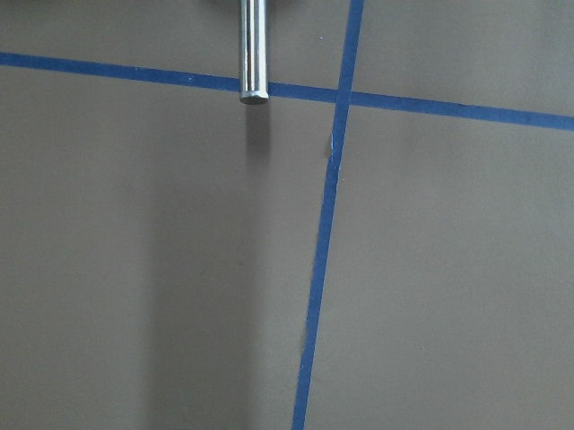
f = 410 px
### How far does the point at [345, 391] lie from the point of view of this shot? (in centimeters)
33.6 centimeters.

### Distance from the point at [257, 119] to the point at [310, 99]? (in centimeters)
4.3 centimeters.

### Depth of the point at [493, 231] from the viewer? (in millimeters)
317 millimeters.

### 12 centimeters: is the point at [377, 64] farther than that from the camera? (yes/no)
Yes.

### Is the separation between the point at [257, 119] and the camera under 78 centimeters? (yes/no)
Yes.

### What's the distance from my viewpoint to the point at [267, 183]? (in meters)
0.324 meters.

